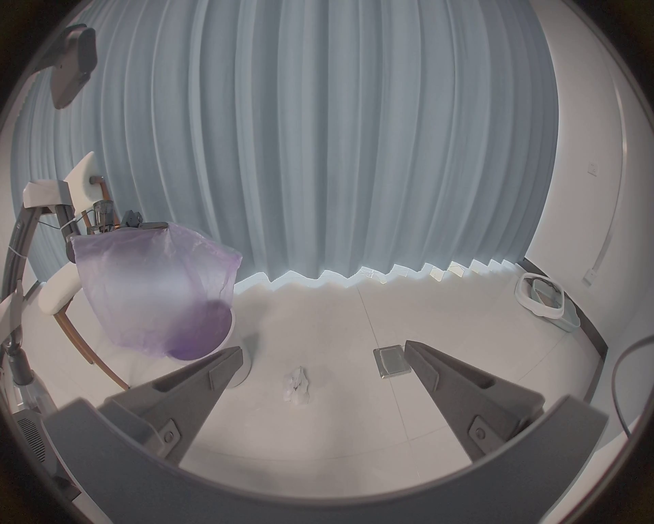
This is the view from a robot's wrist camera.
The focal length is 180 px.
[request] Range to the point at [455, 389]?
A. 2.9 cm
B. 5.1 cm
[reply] B
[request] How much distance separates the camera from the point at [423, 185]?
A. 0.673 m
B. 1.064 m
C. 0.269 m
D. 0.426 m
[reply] A
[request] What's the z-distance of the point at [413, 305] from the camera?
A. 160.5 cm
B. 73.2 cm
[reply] B
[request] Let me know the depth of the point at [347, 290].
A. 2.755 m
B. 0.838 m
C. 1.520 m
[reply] B
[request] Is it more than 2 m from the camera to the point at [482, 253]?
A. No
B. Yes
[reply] A
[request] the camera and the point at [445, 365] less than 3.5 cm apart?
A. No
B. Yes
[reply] A
